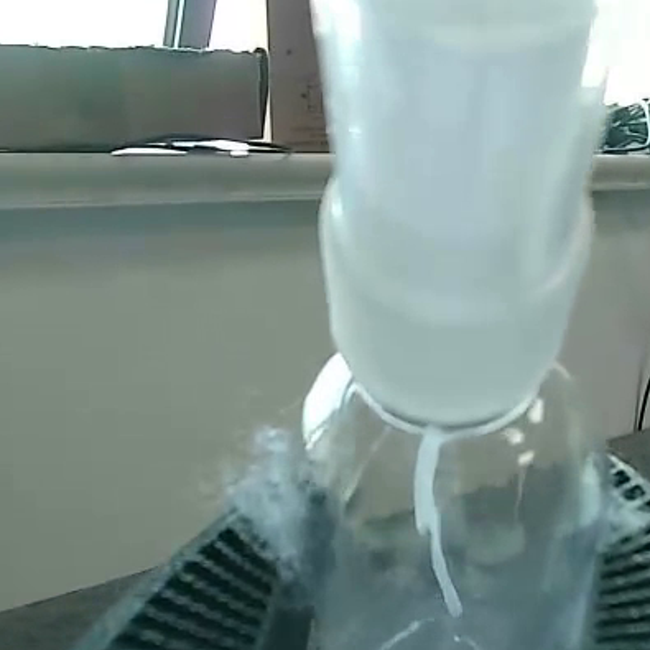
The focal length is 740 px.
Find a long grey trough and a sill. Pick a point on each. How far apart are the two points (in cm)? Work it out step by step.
Long grey trough: pixel (78, 96), depth ≈ 42.0 cm
Sill: pixel (104, 173), depth ≈ 44.6 cm
Offset in the image plane ≈ 3.8 cm
Depth offset = 44.6 - 42.0 = 2.6 cm
Straight-line distance = √(offset in the image plane² + depth offset²) = √(3.8² + 2.6²) = 4.6 cm
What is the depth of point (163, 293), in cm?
48.0
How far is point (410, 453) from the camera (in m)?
0.100
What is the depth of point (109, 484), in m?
0.485
